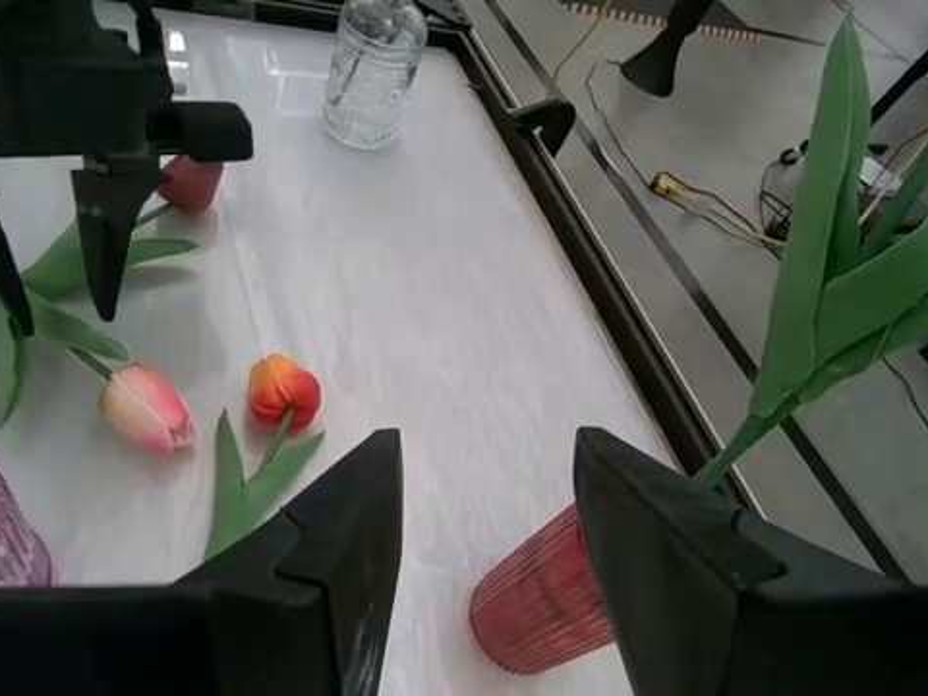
<question>Seen from the reverse side of a transparent slide of this photo, which side of the orange tulip at pixel <287, 387> is the red vase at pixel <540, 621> on: right or left?</question>
<answer>Left.</answer>
<question>Seen from the camera, is the motion right or left when the hand shifts sideways from where the pink tulip at pixel <144, 408> is to where the red vase is?</question>
<answer>Right.</answer>
<question>Which side should I shove the pink tulip at pixel <144, 408> from, right or left, so it slides out of the frame across the more distant side edge?</question>
<answer>Left.</answer>
<question>Suppose a haze effect is added that grows stronger toward the top of the picture; which of the red vase or the pink tulip at pixel <144, 408> looks hazier?</question>
<answer>The pink tulip.</answer>
<question>Suppose the planner flips the frame vertically. Which side, left or right, holds the orange tulip at pixel <287, 387>?</question>
<answer>Left.</answer>
